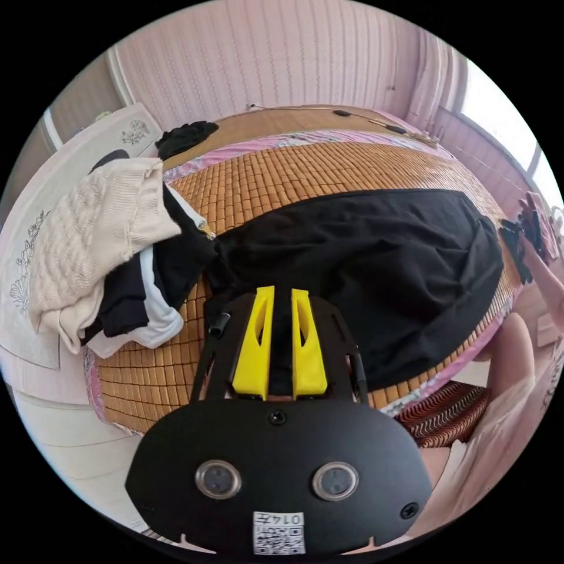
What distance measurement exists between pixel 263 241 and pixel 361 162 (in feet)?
1.630

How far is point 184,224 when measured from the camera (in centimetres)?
24.0

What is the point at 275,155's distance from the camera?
1.634 feet

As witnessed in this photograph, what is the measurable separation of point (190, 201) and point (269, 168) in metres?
0.280

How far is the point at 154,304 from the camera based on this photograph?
0.186 m

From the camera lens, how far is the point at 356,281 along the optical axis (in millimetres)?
287

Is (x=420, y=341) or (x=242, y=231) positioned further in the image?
(x=242, y=231)

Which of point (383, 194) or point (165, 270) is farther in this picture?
point (383, 194)

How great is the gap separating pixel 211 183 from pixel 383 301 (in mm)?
612

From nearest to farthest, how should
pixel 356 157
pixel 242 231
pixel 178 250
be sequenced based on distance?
pixel 178 250
pixel 242 231
pixel 356 157

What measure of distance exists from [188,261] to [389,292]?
36.0cm

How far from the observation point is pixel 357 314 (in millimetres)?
265

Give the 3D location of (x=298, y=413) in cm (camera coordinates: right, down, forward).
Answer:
(0.5, 4.3, 4.8)

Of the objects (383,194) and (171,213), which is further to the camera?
(383,194)

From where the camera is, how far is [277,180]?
16.89 inches

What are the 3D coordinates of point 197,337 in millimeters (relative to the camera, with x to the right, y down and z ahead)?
(-161, 93, 278)

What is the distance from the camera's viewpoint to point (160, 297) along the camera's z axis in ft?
0.633

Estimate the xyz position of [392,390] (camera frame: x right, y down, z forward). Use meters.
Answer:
(0.189, 0.177, 0.216)

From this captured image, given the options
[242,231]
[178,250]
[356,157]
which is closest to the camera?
[178,250]

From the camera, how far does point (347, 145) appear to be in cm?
51.9

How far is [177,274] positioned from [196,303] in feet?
0.261

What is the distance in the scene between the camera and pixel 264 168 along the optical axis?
1.516 ft

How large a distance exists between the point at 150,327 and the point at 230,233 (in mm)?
259
